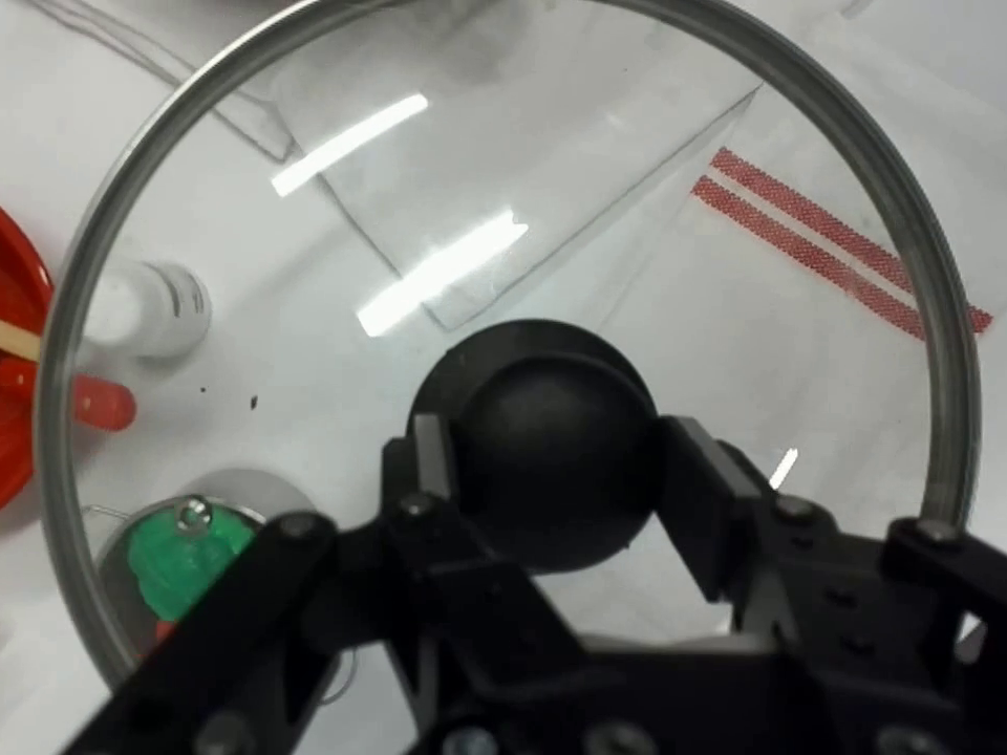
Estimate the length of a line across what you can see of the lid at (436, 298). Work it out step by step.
Actual size ≈ 23.6 cm
Edges: (39, 375), (929, 204)
Size in the image = √((929 - 39)² + (375 - 204)²) = 906 px
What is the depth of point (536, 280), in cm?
35.8
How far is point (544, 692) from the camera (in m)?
0.081
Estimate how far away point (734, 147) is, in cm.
34.6
